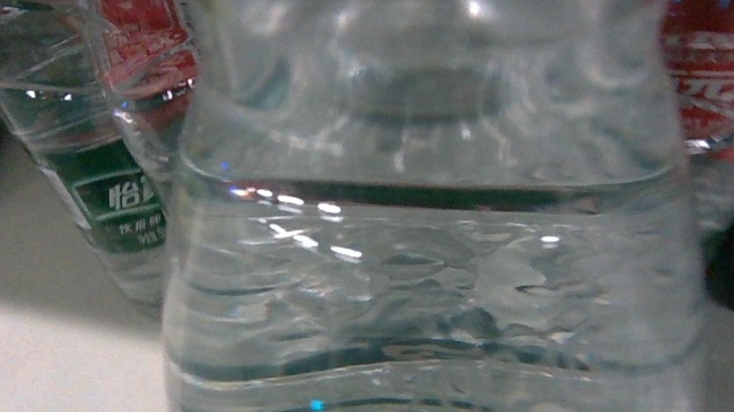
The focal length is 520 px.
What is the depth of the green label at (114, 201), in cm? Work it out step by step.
Actual size: about 4.9 cm
Opposite edges: (80, 151), (147, 247)
Size in the image = sqrt((147 - 80)^2 + (247 - 151)^2) = 117 px
Distance = focal length * actual size / size in the image = 520 * 4.9 / 117 = 21.8 cm
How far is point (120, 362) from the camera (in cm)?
26.5
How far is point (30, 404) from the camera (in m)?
0.255
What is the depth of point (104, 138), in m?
0.188
